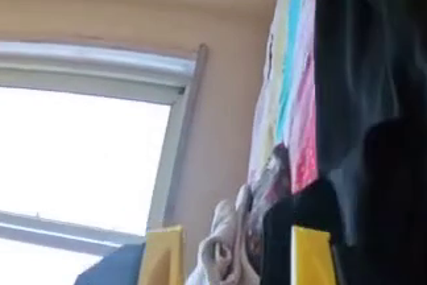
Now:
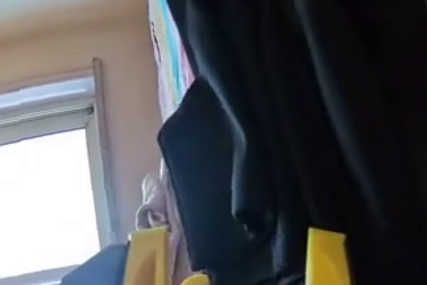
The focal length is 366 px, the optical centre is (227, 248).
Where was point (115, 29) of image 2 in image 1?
[232, 22]
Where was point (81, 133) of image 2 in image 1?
[166, 109]
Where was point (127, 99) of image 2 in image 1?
[221, 93]
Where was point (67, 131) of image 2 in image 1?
[154, 103]
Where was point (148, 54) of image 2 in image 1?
[257, 62]
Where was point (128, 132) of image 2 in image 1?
[212, 125]
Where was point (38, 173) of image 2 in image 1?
[114, 134]
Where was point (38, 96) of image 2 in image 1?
[137, 62]
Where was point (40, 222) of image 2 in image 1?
[101, 180]
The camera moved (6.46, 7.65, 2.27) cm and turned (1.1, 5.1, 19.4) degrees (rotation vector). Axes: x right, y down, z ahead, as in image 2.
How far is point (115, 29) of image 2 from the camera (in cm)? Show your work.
In image 1: (232, 22)
Lens distortion: too large to triangulate
Depth ≈ 148.7 cm
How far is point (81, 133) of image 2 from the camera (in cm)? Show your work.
In image 1: (166, 109)
Lens distortion: too large to triangulate
Depth ≈ 167.5 cm
